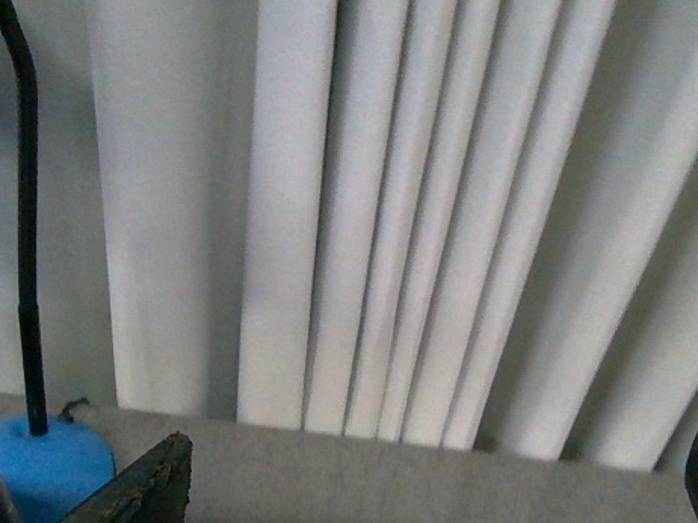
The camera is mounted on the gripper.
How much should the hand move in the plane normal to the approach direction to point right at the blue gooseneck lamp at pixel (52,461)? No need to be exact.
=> Aligning the claw with the blue gooseneck lamp at pixel (52,461) in the gripper frame takes 25 centimetres to the left and 23 centimetres down.
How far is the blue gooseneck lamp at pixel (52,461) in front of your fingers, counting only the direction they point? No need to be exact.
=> Ignoring sideways offset, the blue gooseneck lamp at pixel (52,461) is ahead of the fingertips along the gripper's axis by 24 centimetres.
